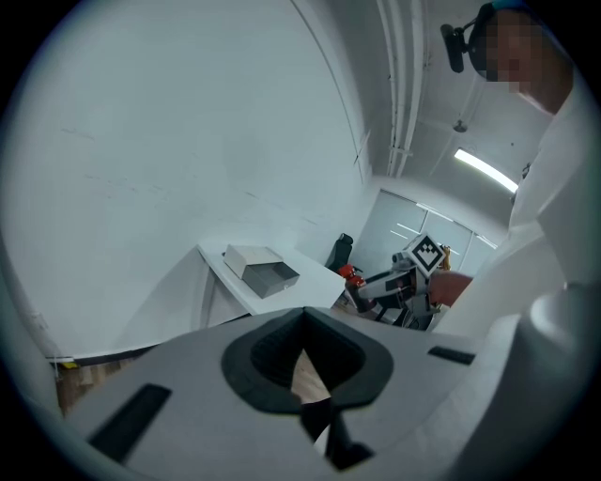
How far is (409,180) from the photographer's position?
7.318ft

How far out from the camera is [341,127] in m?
1.025

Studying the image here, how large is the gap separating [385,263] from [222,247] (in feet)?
8.856

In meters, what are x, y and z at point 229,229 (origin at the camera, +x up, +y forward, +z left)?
(0.051, 0.674, 0.367)

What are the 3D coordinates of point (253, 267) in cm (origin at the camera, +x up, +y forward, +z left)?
(-10.6, 52.1, 18.7)

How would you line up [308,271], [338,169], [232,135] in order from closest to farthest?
1. [232,135]
2. [308,271]
3. [338,169]

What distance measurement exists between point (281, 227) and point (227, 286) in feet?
2.087

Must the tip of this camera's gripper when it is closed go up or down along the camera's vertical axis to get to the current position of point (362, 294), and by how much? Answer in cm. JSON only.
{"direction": "down", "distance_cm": 5.0}

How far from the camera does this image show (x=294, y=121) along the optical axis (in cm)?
66.1

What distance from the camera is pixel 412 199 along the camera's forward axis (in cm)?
222.6

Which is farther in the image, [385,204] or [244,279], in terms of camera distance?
[385,204]

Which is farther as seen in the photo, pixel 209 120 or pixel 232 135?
pixel 232 135

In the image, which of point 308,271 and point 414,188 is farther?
point 414,188

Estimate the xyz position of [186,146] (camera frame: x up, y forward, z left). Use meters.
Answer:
(0.324, 0.354, 0.399)

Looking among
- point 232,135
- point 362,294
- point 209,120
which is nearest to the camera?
point 362,294

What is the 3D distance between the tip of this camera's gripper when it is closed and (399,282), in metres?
0.203

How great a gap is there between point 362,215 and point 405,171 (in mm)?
1253

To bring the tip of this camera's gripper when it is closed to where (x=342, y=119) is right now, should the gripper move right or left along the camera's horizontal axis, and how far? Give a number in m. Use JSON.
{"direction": "right", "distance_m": 0.339}

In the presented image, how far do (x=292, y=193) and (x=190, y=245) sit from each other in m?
0.689

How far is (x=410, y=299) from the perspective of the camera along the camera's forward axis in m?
0.220

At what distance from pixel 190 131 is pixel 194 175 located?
0.158 m

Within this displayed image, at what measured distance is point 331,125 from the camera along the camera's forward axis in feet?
3.019

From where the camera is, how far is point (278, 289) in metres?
0.503

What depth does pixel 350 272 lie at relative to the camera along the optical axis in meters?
0.284

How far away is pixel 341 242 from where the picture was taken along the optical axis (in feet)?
7.966

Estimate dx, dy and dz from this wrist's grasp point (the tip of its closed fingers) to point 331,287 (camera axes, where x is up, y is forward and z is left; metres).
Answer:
(-0.220, 0.674, -0.160)

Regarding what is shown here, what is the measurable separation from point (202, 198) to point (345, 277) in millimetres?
594
